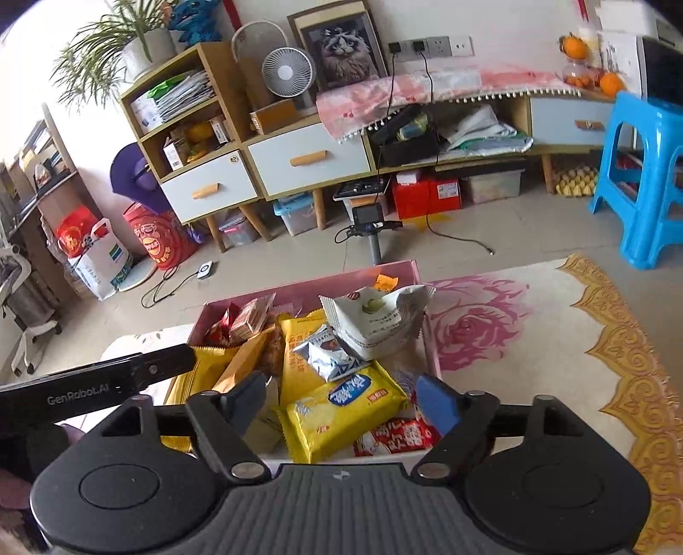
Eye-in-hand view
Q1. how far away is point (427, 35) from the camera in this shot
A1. approx. 81.5 centimeters

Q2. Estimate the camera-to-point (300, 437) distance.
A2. approx. 20.2 centimeters

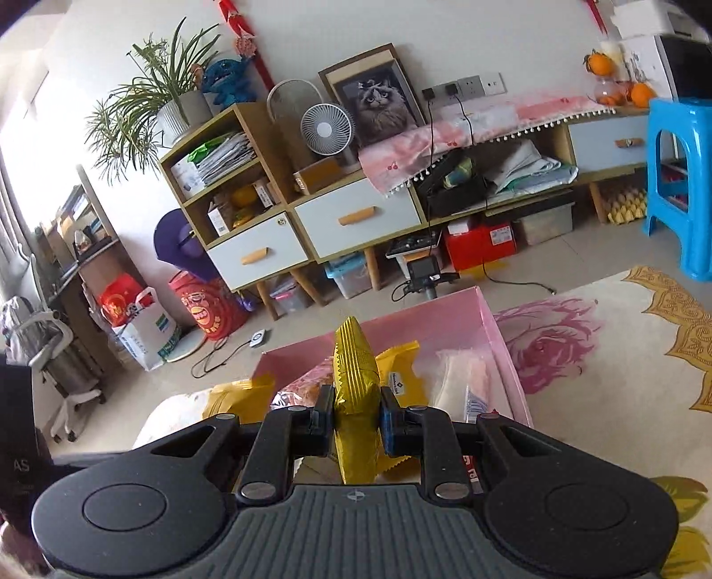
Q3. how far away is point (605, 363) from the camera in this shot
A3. approx. 21.9 centimeters

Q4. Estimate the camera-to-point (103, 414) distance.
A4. approx. 139.8 centimeters

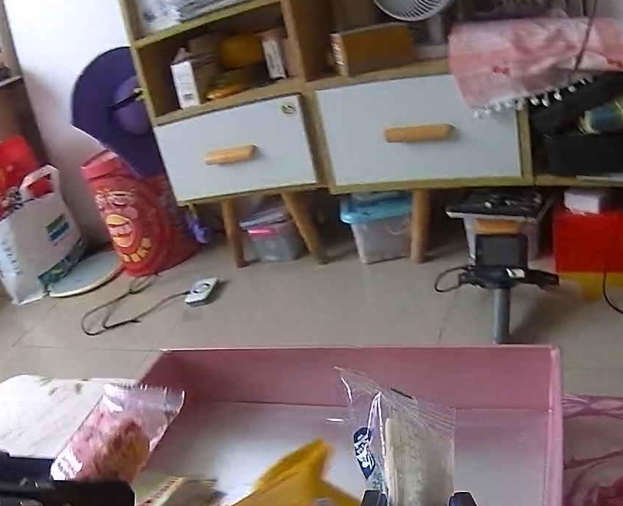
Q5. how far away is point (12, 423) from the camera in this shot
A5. approx. 43.1 centimeters

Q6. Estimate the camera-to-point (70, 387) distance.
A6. approx. 45.2 centimeters

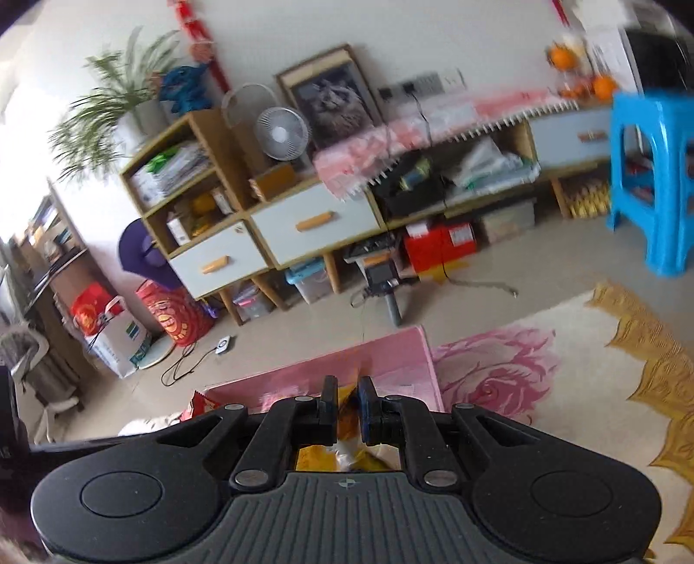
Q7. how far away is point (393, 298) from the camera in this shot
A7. approx. 89.1 centimeters

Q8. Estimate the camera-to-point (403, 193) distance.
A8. approx. 90.4 centimeters

